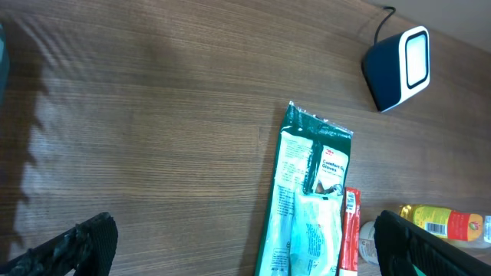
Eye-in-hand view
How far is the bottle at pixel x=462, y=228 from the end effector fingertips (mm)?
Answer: approx. 424 millimetres
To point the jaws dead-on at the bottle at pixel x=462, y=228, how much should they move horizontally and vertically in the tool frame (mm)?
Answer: right: 317 millimetres, down: 204 millimetres
